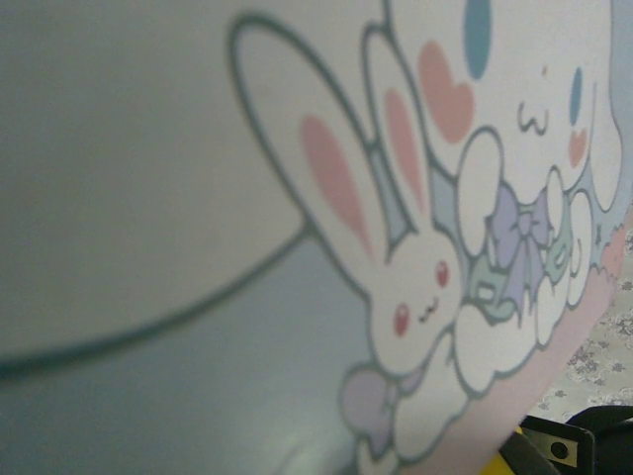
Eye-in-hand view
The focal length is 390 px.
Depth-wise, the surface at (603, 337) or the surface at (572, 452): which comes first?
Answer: the surface at (572, 452)
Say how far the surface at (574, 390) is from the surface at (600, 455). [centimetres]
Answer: about 43.8 cm
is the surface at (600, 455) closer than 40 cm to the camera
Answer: yes
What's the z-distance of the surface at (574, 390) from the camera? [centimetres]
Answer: about 55.4 cm
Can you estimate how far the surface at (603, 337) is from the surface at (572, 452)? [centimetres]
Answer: about 49.2 cm
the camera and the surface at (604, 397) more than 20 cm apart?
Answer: yes
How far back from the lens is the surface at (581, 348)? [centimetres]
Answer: about 55.0 cm
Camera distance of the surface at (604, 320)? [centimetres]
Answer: about 53.5 cm
